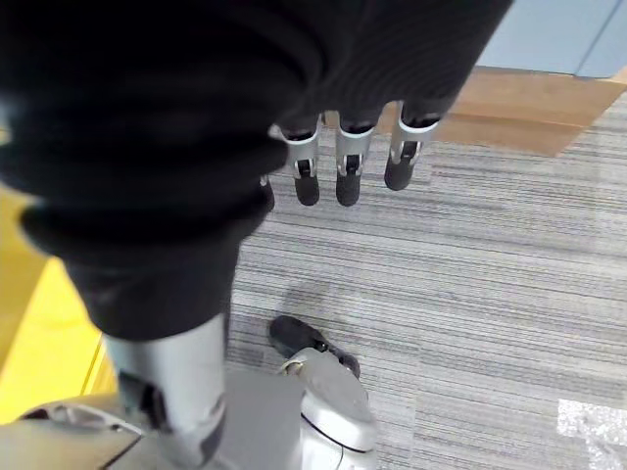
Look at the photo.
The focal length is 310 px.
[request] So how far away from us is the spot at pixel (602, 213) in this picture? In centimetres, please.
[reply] 59.0 cm.
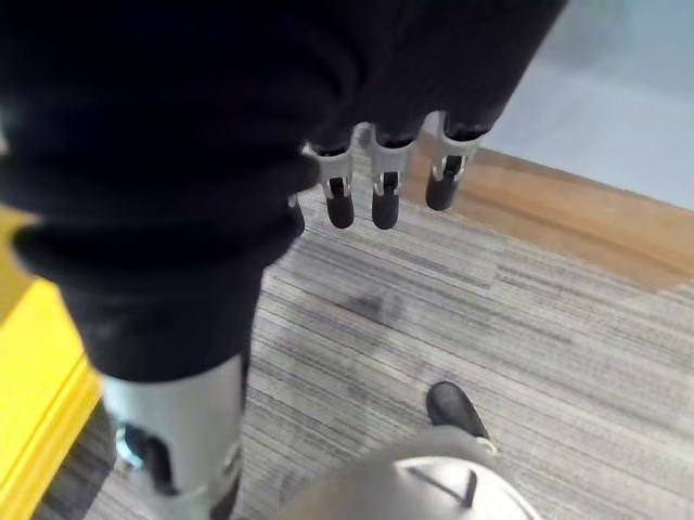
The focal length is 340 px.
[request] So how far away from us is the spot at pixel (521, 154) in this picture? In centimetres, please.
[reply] 45.7 cm.
